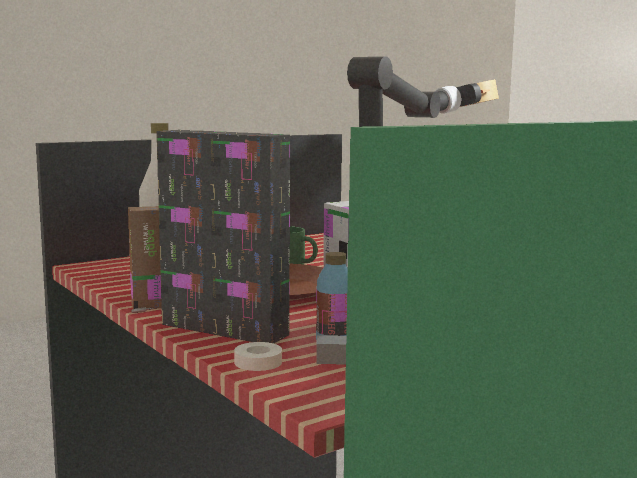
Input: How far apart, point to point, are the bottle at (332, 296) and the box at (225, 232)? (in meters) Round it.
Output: From the bottle at (332, 296) to the box at (225, 232) it is 0.18 m.
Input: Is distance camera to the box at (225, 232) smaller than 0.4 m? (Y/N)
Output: N.
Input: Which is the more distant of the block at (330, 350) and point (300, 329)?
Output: Depth comparison of the block at (330, 350) and point (300, 329): the farther is point (300, 329).
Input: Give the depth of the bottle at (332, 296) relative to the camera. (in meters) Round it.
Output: The bottle at (332, 296) sits 1.09 m from the camera.
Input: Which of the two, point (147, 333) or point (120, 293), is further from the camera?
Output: Looking at point (147, 333) and point (120, 293), the one further back is point (120, 293).
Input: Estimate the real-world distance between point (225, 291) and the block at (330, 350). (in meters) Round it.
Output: The distance of point (225, 291) from the block at (330, 350) is about 0.20 m.
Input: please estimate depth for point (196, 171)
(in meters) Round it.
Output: The range from the camera to point (196, 171) is 1.11 m.
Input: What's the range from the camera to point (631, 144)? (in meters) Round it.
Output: The z-distance from the camera to point (631, 144) is 0.92 m.
